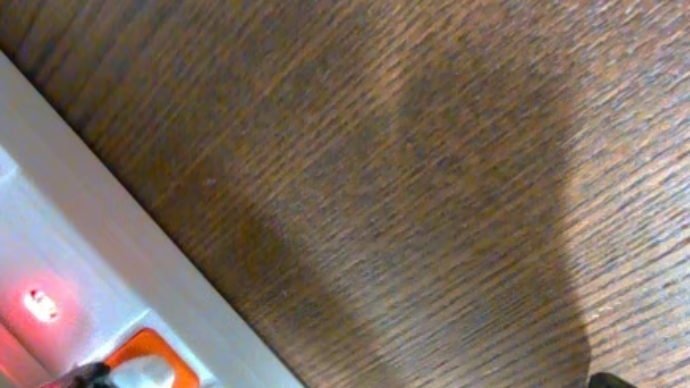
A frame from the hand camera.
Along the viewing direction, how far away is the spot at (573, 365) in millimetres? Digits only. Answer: 98
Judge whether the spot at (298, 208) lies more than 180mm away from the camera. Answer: No
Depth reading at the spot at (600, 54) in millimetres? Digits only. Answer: 80
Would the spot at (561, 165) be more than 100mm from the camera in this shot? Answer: No
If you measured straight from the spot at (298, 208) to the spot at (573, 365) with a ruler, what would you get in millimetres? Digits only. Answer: 62
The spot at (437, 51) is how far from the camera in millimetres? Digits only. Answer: 86
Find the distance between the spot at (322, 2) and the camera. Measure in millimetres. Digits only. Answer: 89
